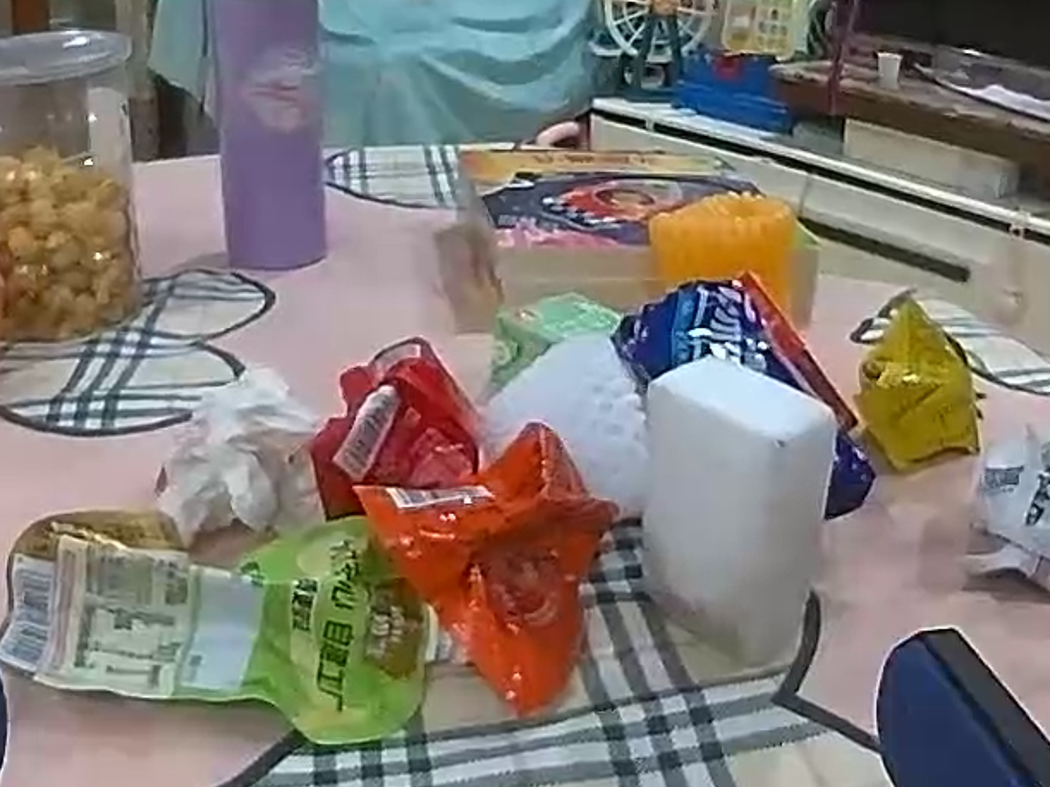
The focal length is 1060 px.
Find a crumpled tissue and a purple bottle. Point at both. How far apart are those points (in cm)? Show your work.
Crumpled tissue: pixel (238, 456), depth: about 31.5 cm
Purple bottle: pixel (272, 103), depth: about 57.3 cm
Difference across the image: about 16.8 cm
Depth difference = 57.3 - 31.5 = 25.8 cm
Total distance = sqrt(difference across the image^2 + depth difference^2) = sqrt(16.8^2 + 25.8^2) = 30.8 cm
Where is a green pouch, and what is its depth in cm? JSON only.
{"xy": [212, 628], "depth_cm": 27.8}
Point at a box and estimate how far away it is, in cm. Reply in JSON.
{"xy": [590, 215], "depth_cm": 55.2}
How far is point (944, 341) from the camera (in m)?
0.395
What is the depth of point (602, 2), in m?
2.056
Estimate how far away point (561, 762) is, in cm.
25.3
